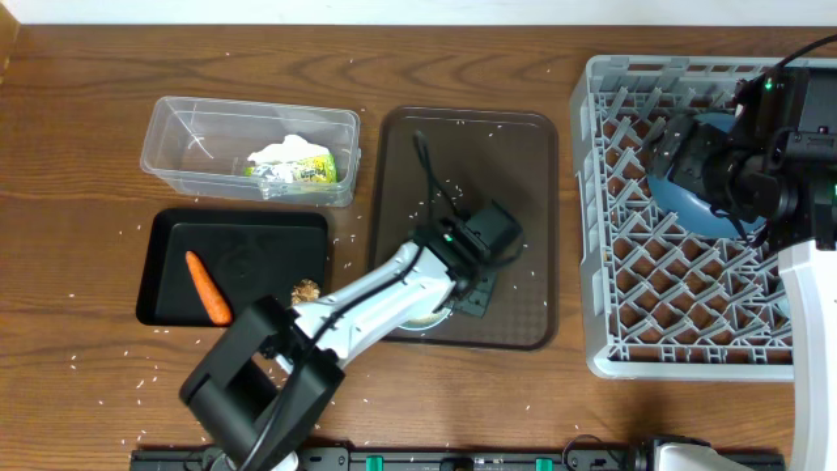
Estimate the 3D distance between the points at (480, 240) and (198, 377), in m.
0.329
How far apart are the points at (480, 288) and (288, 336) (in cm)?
35.7
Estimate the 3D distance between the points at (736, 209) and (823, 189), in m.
0.190
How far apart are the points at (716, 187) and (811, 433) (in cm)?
24.2
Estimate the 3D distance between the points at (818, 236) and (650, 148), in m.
0.271
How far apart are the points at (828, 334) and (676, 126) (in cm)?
26.7
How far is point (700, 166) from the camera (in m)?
0.595
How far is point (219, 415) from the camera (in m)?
0.460
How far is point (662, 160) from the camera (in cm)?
61.9
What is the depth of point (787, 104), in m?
0.481
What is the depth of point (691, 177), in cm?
59.8
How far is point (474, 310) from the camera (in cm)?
77.1
